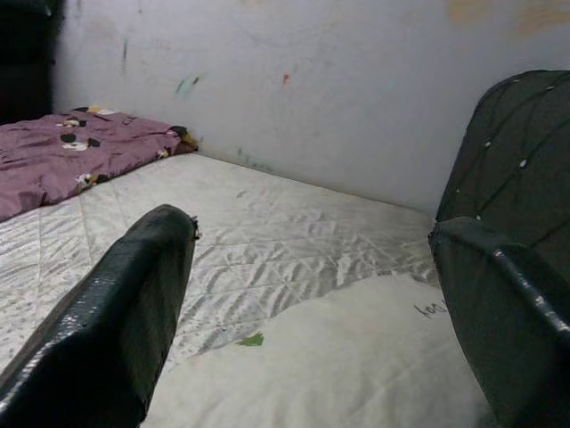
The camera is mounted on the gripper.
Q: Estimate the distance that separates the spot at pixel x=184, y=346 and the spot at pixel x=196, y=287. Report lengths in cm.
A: approximately 16.1 centimeters
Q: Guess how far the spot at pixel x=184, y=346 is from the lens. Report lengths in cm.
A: approximately 60.8 centimeters
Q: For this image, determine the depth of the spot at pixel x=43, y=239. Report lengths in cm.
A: approximately 81.4 centimeters
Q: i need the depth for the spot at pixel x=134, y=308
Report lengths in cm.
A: approximately 6.3 centimeters
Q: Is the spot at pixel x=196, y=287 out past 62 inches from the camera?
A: no
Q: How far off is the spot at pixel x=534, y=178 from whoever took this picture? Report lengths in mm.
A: approximately 716 millimeters
